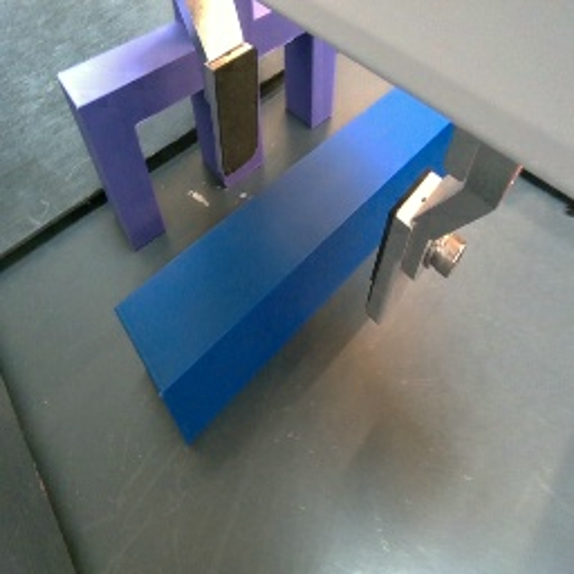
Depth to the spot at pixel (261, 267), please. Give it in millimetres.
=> It's about 143mm away.
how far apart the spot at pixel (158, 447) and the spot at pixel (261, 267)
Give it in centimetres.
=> Straight line: 7.1cm.
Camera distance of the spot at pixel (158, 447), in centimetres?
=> It's roughly 14.7cm from the lens.
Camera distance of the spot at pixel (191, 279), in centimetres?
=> It's 14.1cm away.
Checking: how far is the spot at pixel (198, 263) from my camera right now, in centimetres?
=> The depth is 14.5cm.
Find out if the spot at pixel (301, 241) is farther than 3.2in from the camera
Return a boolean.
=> True
